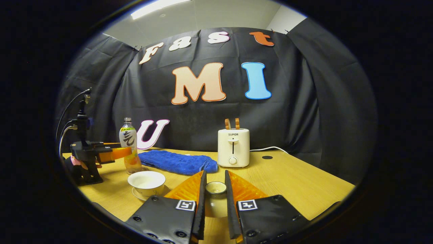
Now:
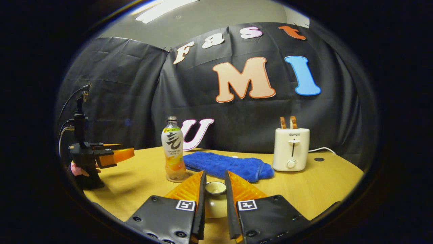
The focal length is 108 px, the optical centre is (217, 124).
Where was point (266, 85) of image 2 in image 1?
[218, 89]
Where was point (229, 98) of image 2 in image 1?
[183, 100]
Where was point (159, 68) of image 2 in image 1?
[125, 68]
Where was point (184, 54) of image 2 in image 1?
[151, 54]
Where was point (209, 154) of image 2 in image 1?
[163, 151]
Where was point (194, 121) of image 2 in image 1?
[151, 121]
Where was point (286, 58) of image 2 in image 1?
[243, 64]
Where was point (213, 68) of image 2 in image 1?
[173, 71]
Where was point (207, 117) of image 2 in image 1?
[163, 117]
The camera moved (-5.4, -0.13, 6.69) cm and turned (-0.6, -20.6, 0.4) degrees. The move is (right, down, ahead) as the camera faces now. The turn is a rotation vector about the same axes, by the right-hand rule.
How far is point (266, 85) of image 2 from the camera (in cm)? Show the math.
Match in image 1: (218, 89)
Lens distortion: too large to triangulate
Depth by eye ≈ 58.8 cm
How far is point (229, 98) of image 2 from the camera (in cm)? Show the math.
Match in image 1: (183, 100)
Lens distortion: too large to triangulate
Depth by eye ≈ 69.8 cm
